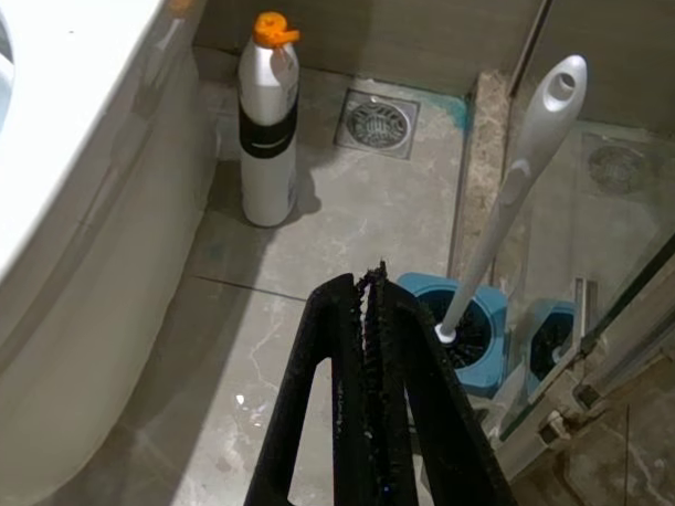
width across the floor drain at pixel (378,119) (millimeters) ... 95
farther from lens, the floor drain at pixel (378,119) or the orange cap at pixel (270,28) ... floor drain
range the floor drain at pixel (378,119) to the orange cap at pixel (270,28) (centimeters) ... 33
